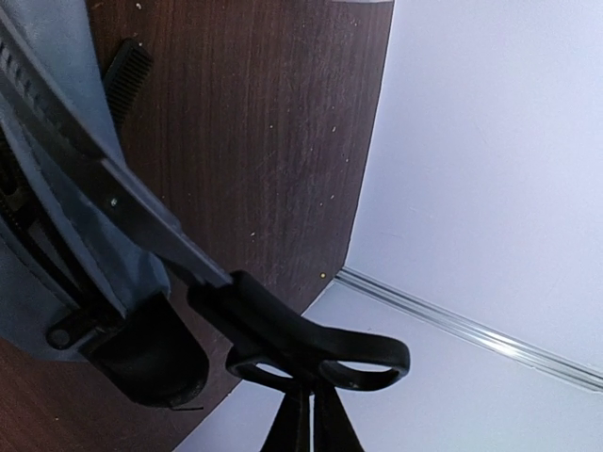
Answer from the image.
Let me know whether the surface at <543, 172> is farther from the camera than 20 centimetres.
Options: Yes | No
Yes
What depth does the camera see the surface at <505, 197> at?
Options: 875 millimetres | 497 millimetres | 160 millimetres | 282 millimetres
497 millimetres
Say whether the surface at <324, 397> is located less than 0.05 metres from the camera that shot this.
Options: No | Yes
No
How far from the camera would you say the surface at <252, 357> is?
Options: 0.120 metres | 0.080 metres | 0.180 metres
0.080 metres
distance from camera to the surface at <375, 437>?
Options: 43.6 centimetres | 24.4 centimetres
43.6 centimetres
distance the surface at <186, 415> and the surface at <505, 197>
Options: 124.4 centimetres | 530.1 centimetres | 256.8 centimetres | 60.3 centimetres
60.3 centimetres
